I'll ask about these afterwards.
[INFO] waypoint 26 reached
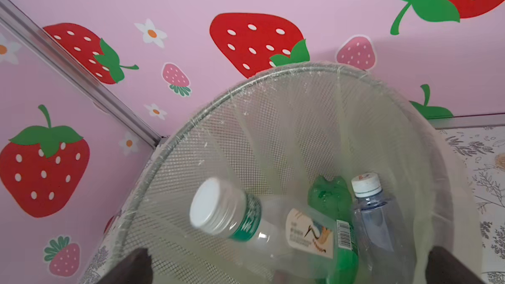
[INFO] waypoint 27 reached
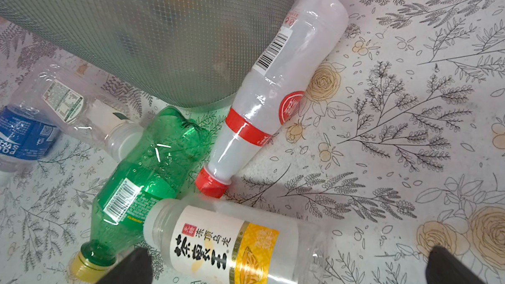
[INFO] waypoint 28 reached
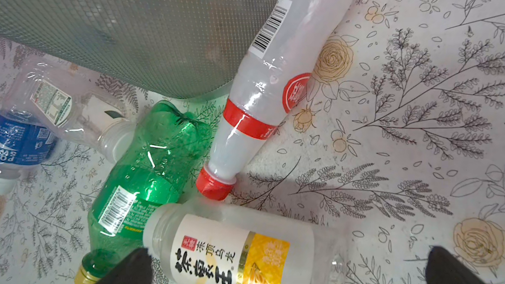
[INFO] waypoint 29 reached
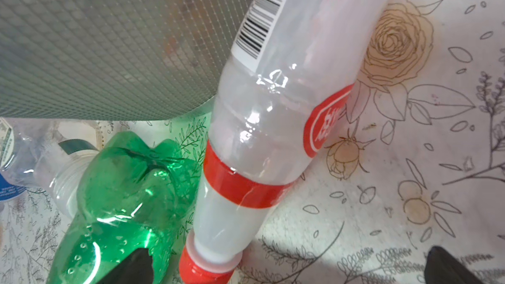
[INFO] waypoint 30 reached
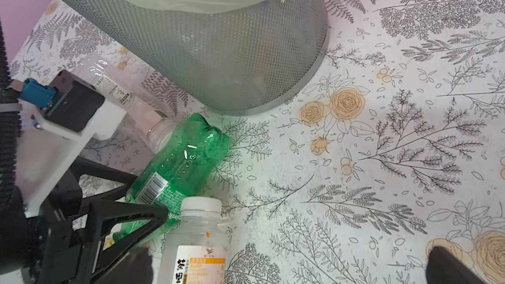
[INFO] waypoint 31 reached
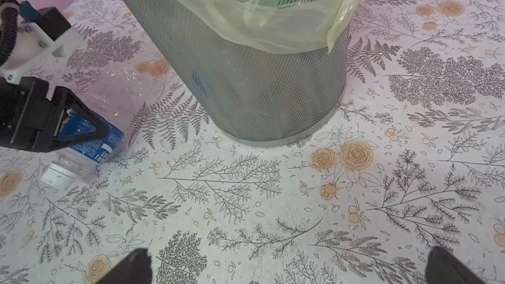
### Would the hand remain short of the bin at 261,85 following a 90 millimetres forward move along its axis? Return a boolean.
True

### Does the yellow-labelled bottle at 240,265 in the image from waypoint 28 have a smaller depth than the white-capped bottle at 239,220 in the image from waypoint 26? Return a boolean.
True

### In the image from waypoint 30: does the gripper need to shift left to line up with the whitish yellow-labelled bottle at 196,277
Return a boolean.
True

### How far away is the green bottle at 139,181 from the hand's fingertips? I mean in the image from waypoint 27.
206 millimetres.

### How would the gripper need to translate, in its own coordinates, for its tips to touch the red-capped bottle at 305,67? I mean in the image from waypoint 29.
7 millimetres to the right / 52 millimetres up / 36 millimetres forward.

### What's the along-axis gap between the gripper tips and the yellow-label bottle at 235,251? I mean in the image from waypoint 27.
72 millimetres.

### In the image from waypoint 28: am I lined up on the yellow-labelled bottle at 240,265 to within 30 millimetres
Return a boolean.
False

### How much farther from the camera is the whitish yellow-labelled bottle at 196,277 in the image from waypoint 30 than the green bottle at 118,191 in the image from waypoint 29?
85 millimetres.

